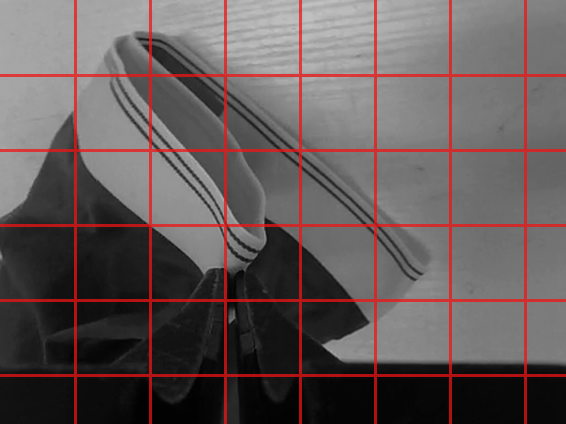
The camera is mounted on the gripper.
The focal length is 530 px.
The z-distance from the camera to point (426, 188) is 22 cm.
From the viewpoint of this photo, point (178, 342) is 9 cm away.
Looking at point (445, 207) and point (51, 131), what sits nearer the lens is point (445, 207).
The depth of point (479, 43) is 20 cm.
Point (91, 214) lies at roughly 26 cm from the camera.
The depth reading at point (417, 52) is 21 cm.
